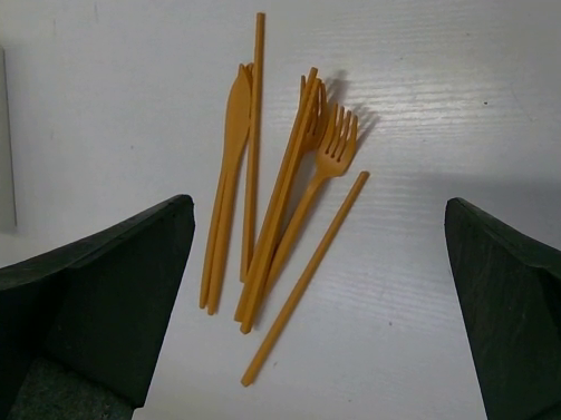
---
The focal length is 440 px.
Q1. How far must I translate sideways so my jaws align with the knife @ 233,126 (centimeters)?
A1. left: 6.6

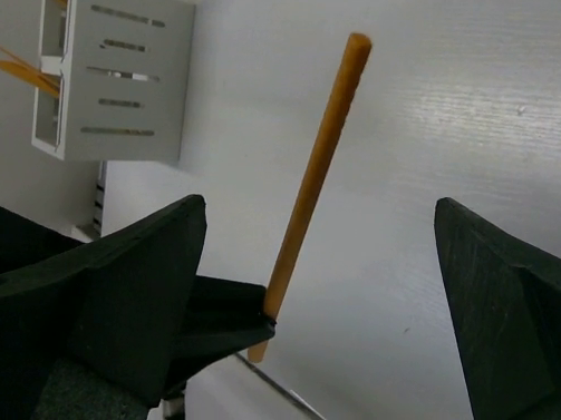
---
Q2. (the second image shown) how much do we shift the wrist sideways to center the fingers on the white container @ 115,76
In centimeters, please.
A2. left: 22.9

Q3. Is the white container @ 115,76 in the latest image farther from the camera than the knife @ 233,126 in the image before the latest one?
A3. yes

